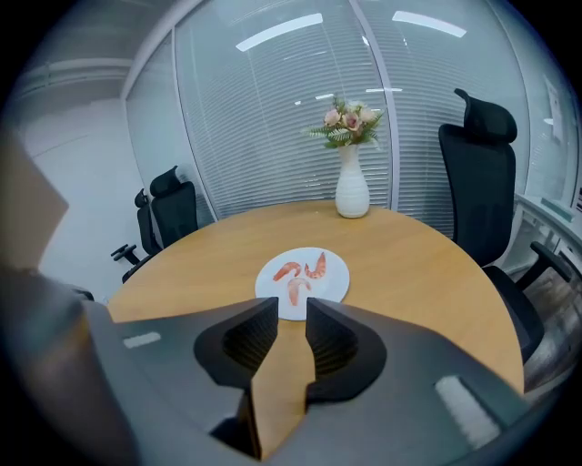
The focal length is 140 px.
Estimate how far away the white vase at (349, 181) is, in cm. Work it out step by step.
Physical size ≈ 7.1 cm
Edge pixels: (338, 181), (365, 181)
Size in the image = 365 − 338 = 27 px
Distance = focal length × physical size / size in the image = 140 × 7.1 / 27 = 36.8 cm
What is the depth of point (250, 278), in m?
0.248
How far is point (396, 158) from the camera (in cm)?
41.9
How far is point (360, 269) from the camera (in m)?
0.211
